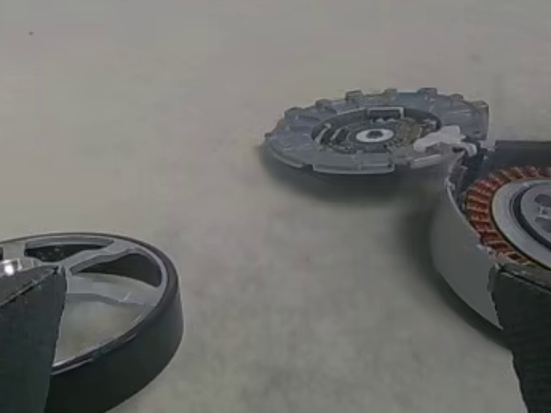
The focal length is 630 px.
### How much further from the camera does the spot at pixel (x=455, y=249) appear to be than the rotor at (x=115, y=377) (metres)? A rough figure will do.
0.05 m

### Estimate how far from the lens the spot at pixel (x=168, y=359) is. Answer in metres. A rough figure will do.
0.16 m

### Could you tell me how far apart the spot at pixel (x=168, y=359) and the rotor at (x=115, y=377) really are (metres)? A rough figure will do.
0.02 m

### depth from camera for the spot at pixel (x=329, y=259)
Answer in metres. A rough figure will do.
0.21 m

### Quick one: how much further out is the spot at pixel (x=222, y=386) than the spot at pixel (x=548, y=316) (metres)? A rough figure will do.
0.07 m

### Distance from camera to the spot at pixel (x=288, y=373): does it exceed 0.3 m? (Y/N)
N

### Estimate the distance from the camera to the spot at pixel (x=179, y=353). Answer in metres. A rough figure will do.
0.17 m

